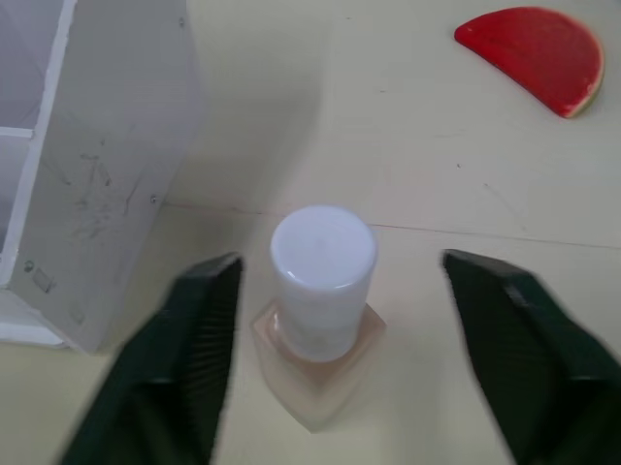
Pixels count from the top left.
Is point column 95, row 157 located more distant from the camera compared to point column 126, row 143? nope
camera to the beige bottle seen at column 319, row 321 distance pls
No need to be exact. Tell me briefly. 9 centimetres from the camera.
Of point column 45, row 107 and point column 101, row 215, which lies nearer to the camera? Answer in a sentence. Point column 45, row 107 is nearer the lens.
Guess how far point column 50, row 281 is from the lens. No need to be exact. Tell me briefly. Depth: 13 centimetres.
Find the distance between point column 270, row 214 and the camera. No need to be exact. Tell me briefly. Somewhere near 22 centimetres.
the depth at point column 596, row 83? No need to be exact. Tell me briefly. About 28 centimetres.
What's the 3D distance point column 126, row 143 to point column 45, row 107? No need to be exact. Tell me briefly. Approximately 5 centimetres.
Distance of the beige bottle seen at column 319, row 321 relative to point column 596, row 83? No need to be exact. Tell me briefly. Roughly 31 centimetres.
